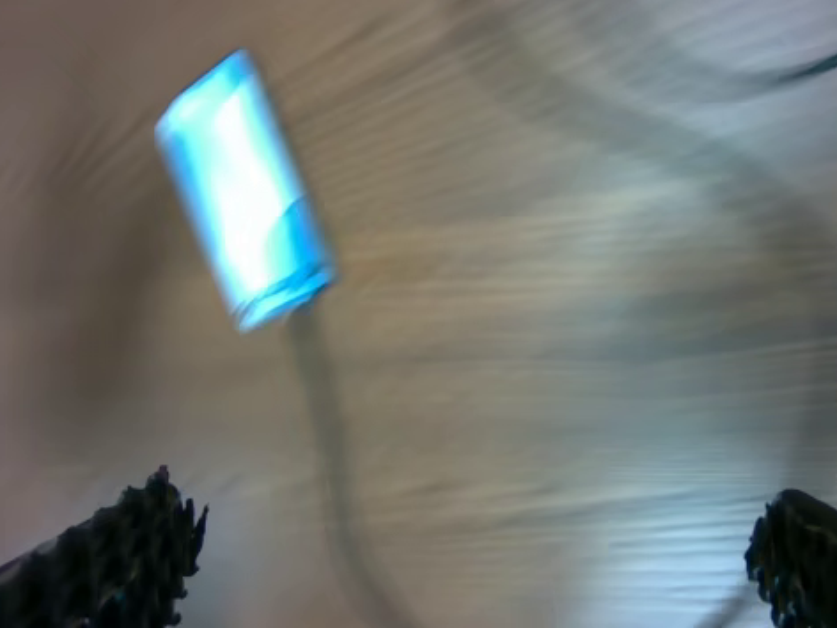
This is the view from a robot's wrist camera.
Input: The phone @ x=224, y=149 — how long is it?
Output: 158mm.
